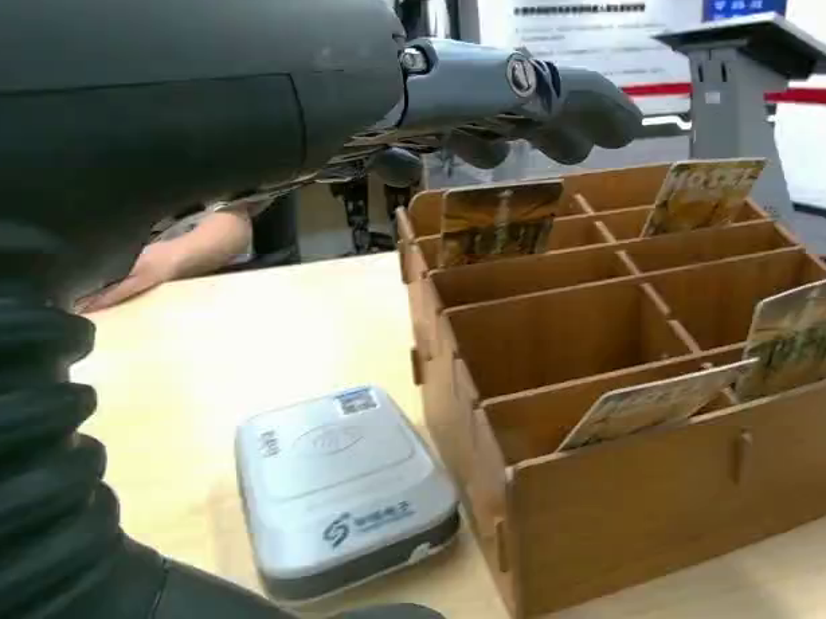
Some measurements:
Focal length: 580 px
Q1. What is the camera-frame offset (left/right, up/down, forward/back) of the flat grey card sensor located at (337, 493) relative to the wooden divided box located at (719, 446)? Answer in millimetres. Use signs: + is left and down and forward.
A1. (153, 28, 29)

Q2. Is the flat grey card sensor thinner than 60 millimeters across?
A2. nope

